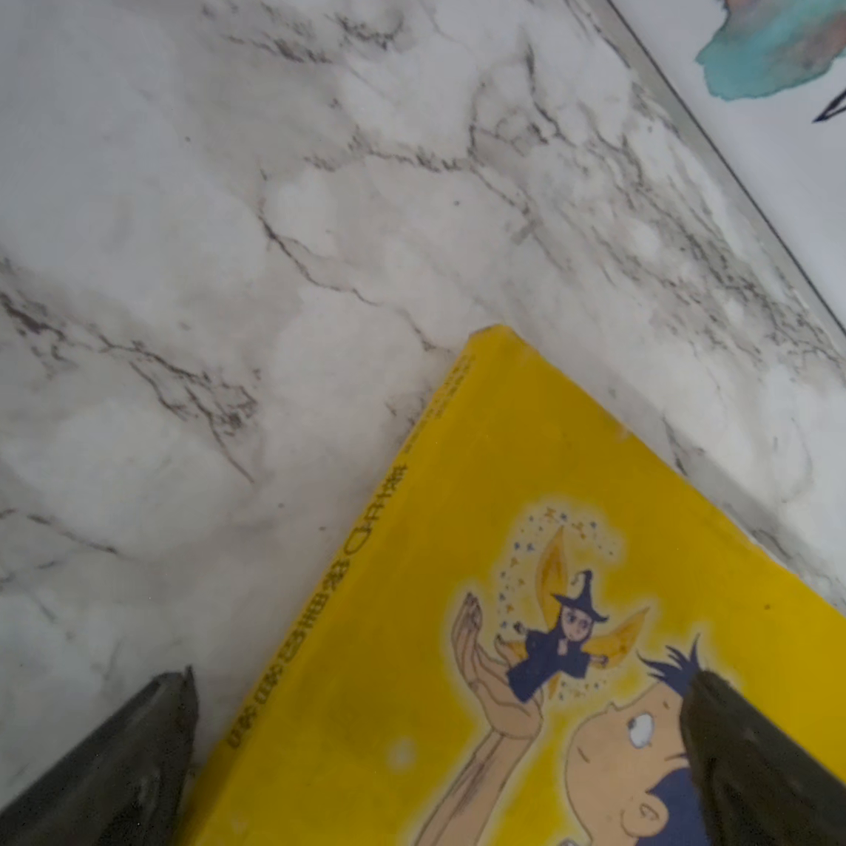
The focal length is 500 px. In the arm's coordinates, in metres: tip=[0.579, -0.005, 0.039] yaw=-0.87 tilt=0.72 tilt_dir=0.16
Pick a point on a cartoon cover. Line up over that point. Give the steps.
Cartoon cover: pixel (370, 688)
Spot straight below the gripper: (395, 661)
Gap right in the picture ≈ -0.005 m
Gap up in the picture ≈ -0.005 m
Picture right, in the arm's axes = (cos(yaw), sin(yaw)) = (cos(-0.87), sin(-0.87)) = (0.645, -0.764)
Picture up, in the arm's axes = (-sin(yaw), cos(yaw)) = (0.764, 0.645)
Move = gap right · picture right + gap up · picture up = -0.005 · (0.645, -0.764) + (-0.005) · (0.764, 0.645) = (-0.007, 0.001) m
Target = tip + move = (0.579, -0.005) + (-0.007, 0.001) = (0.572, -0.004) m
Length of the move = √((-0.007)² + 0.001²) = 0.007 m
Already lined up (within 0.02 m)? 0.007 < 0.02, so yes
